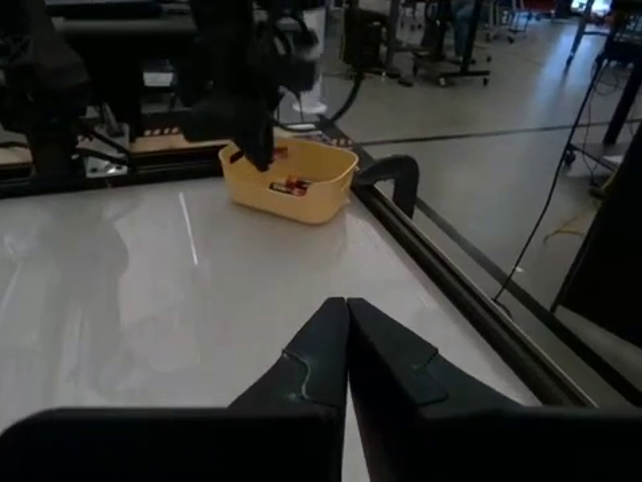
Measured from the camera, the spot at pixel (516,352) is 13.4 inches away.
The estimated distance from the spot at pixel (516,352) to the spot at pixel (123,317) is 12.6 inches.
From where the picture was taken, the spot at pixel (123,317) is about 14.2 inches away.
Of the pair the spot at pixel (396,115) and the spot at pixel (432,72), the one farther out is the spot at pixel (432,72).
